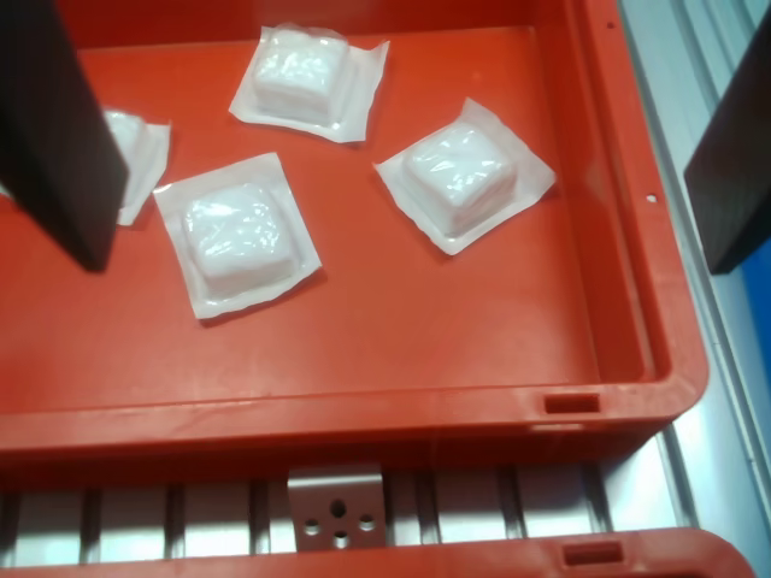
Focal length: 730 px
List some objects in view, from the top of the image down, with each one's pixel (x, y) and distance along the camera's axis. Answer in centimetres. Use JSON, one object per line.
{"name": "white packaged gauze pad", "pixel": [313, 81], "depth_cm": 42.3}
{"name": "white packaged gauze pad", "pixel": [143, 147], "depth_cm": 42.2}
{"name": "white packaged gauze pad", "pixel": [468, 177], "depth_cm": 38.8}
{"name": "white packaged gauze pad", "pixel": [240, 239], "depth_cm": 37.6}
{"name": "red plastic bin", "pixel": [570, 330], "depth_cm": 38.3}
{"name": "metal bracket", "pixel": [342, 507], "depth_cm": 32.1}

